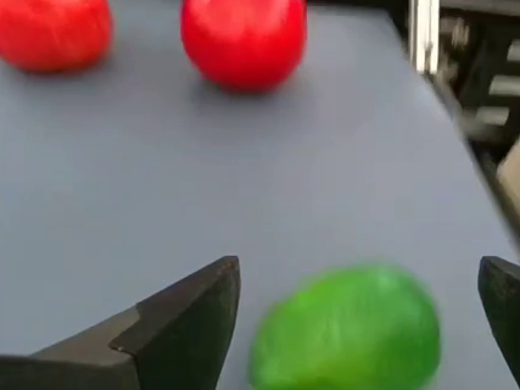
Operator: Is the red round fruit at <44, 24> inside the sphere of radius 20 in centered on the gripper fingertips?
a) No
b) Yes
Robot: b
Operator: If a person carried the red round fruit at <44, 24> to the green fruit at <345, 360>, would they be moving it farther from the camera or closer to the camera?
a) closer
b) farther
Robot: a
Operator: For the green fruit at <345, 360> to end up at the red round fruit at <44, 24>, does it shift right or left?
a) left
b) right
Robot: a
